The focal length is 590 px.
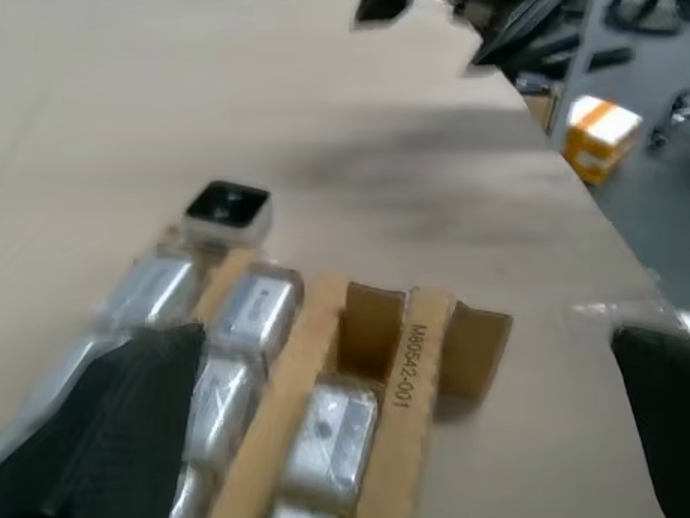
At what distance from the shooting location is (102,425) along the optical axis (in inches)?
2.56

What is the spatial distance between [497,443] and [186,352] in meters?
0.185

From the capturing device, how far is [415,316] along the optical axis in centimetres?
24.6

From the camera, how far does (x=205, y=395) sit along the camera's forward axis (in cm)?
19.9

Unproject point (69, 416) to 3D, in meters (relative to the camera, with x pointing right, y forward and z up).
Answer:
(-0.032, 0.066, -0.018)

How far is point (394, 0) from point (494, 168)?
0.419ft

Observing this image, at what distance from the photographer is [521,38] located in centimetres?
36.7

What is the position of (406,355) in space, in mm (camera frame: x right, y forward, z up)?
(24, 230, -38)

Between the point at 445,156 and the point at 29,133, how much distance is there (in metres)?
0.292

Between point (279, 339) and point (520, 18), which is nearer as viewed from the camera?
point (279, 339)

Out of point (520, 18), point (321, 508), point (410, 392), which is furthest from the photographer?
point (520, 18)

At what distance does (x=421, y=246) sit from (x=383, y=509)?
0.185 m

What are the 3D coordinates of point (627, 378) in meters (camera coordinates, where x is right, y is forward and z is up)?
(0.047, 0.096, -0.020)

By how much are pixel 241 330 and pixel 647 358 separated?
158 mm

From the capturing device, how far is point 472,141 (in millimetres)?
438

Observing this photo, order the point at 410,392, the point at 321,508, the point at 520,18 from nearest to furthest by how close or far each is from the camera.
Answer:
the point at 321,508 < the point at 410,392 < the point at 520,18

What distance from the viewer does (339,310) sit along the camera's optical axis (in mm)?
246

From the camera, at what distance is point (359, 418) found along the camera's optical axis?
0.192m

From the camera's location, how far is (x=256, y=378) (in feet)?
0.695

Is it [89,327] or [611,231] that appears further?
[611,231]

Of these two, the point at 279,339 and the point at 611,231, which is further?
the point at 611,231

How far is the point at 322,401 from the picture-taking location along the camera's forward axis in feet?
0.656

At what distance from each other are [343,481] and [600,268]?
22.6cm
